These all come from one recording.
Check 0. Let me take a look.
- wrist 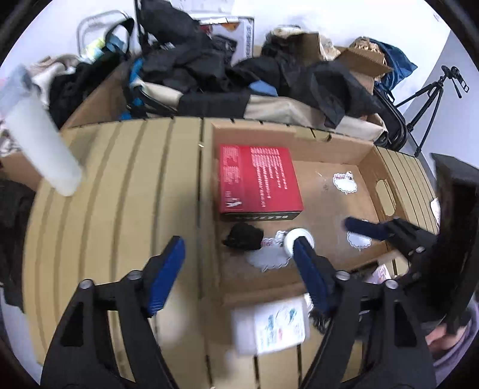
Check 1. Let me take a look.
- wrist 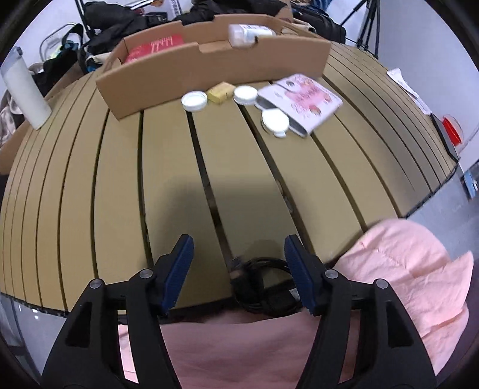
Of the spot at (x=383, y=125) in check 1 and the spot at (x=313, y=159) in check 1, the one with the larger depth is the spot at (x=383, y=125) in check 1.
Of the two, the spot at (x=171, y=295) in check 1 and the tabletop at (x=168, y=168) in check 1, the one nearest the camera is the spot at (x=171, y=295) in check 1.
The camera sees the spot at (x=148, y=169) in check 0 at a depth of 0.263 m.
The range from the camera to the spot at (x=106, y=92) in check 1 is 0.145 m.
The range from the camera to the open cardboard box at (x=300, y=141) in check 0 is 0.270 m.
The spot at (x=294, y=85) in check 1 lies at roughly 0.192 m from the camera.
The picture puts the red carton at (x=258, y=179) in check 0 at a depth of 0.234 m.
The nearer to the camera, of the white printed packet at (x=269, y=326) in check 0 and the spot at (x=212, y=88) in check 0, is the white printed packet at (x=269, y=326) in check 0.
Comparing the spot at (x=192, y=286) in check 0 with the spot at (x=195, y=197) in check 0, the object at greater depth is the spot at (x=195, y=197) in check 0.
